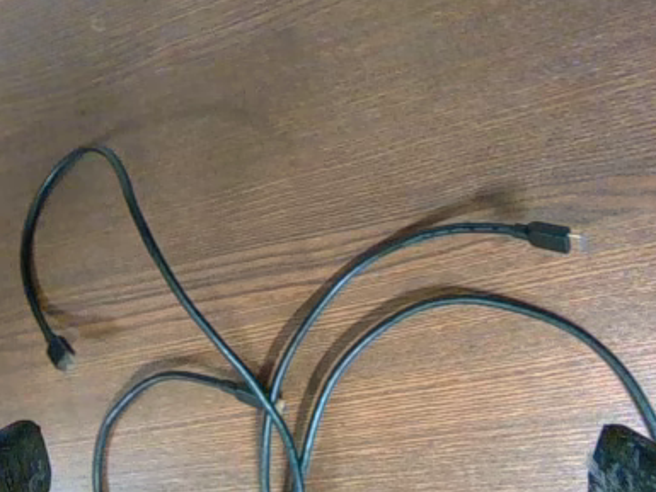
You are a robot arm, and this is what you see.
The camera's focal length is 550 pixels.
Looking at the spot at pixel (573, 113) and the spot at pixel (120, 462), the camera sits closer to the spot at pixel (573, 113).
Looking at the spot at pixel (155, 297) and the spot at pixel (423, 307), the camera sits closer to the spot at pixel (423, 307).
Looking through the camera, the spot at pixel (326, 329) is about 0.339 m away.
Relative to the camera, the spot at pixel (629, 198) sits at a depth of 0.299 m.
From the viewpoint of this photo, the spot at pixel (387, 257) is 0.332 m away.
Straight-line distance, the spot at pixel (629, 198) to the spot at pixel (573, 113): 0.056 m.
